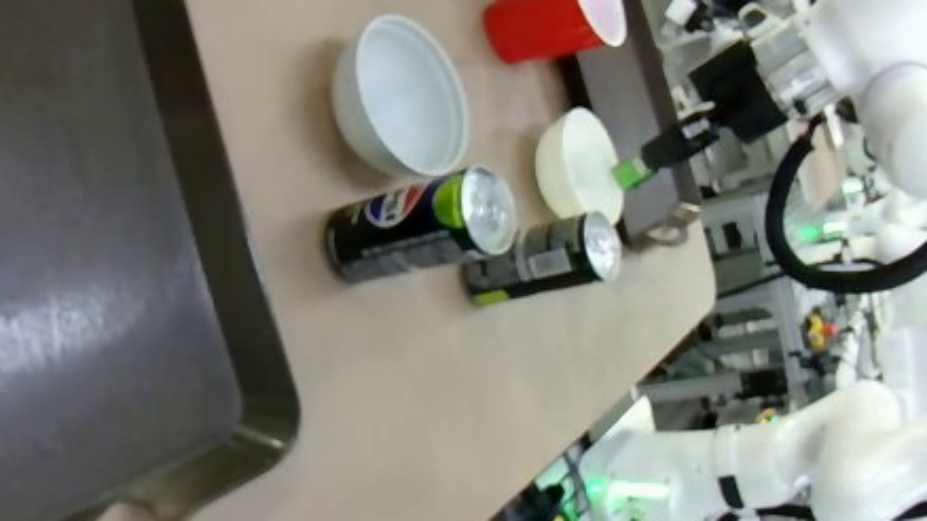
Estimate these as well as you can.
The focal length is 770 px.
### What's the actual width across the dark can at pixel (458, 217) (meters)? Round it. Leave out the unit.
0.05

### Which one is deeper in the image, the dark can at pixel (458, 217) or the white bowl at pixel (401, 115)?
white bowl

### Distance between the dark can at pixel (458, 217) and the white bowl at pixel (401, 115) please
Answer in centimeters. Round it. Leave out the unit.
16

